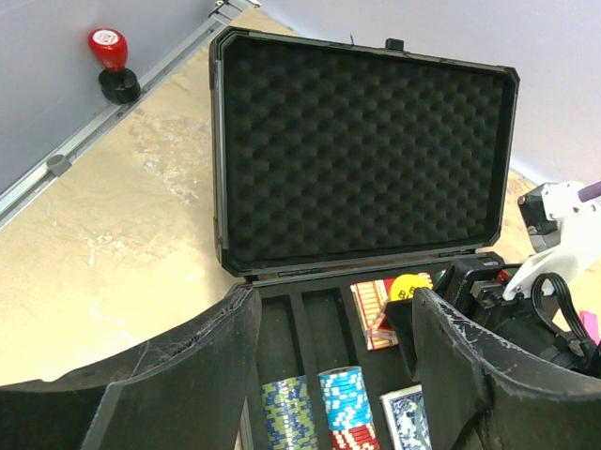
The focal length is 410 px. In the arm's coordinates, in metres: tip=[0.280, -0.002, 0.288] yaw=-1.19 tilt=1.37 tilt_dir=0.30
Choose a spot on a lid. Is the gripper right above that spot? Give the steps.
Lid: pixel (362, 131)
Where the gripper would land: (233, 393)
Error right in the picture ≈ 0.077 m
Error up in the picture ≈ 0.237 m
Picture right, in the arm's axes = (cos(yaw), sin(yaw)) = (cos(-1.19), sin(-1.19)) = (0.372, -0.928)
Picture up, in the arm's axes = (-sin(yaw), cos(yaw)) = (0.928, 0.372)
Move = error right × picture right + error up × picture up = 0.077 × (0.372, -0.928) + 0.237 × (0.928, 0.372) = (0.249, 0.017) m
New position = tip + move = (0.280, -0.002) + (0.249, 0.017) = (0.529, 0.015) m
Distance to move = √(0.249² + 0.017²) = 0.250 m
Lined up (within 0.02 m)? 0.250 ≥ 0.02, so no
